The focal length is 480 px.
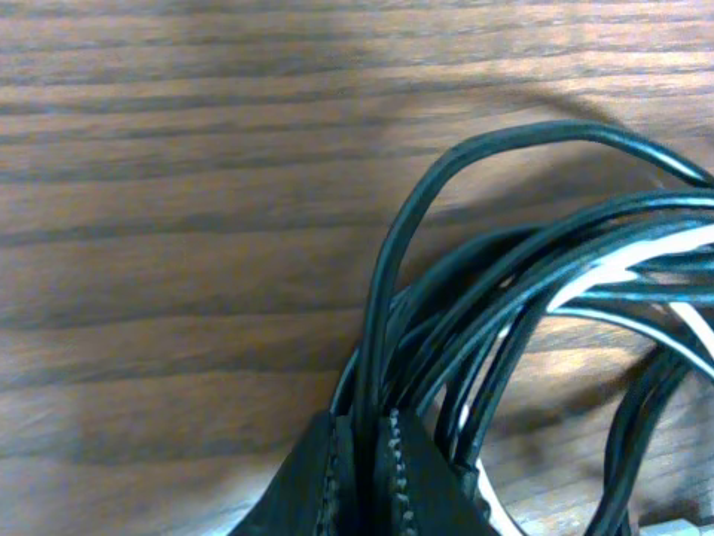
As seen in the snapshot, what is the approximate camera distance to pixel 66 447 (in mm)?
97

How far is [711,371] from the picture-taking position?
12.1cm

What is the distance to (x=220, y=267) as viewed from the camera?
4.12 inches

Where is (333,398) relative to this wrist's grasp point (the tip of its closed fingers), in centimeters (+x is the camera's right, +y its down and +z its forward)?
(-0.6, -0.5, 1.2)

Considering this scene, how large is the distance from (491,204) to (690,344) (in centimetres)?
6.3

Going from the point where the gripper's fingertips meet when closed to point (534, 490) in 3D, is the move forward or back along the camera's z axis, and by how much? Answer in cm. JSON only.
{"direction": "forward", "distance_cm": 2.5}

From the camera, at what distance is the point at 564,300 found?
10.6 centimetres

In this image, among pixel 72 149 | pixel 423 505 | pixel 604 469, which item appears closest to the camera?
pixel 423 505

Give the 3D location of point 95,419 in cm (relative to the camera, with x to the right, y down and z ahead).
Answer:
(-5.3, 3.1, 9.8)

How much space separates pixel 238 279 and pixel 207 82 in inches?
1.70

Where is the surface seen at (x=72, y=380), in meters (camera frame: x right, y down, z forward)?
(-0.057, 0.023, 0.097)

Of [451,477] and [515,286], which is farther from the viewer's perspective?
[515,286]

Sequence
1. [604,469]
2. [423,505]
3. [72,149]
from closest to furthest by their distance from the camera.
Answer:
[423,505] → [72,149] → [604,469]

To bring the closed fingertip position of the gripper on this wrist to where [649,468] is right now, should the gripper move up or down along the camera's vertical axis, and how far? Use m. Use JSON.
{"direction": "down", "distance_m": 0.020}

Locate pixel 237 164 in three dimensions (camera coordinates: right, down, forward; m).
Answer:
(-0.026, -0.023, 0.106)

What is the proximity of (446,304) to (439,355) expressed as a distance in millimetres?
13

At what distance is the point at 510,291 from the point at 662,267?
1.39 inches

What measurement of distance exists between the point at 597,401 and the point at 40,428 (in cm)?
12.9

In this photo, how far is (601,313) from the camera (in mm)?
117

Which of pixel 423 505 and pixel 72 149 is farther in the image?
pixel 72 149

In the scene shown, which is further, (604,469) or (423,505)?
(604,469)

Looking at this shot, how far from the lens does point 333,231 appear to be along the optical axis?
0.363 feet

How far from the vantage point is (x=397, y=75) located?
115mm

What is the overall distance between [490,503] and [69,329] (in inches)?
3.96

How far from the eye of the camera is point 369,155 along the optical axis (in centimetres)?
11.3

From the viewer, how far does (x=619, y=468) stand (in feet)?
0.389

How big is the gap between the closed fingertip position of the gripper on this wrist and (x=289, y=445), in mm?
20
